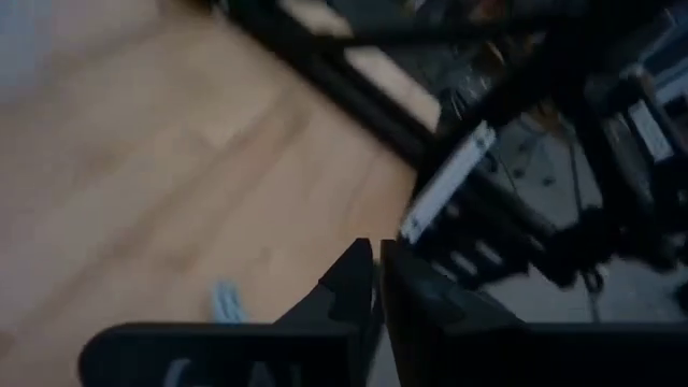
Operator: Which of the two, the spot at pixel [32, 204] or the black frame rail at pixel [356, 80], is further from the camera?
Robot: The black frame rail at pixel [356, 80]
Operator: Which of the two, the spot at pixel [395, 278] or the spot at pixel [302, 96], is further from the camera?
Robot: The spot at pixel [302, 96]
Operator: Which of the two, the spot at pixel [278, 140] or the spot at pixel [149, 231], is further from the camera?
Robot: The spot at pixel [278, 140]
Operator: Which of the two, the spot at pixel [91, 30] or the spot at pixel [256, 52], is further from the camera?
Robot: The spot at pixel [256, 52]
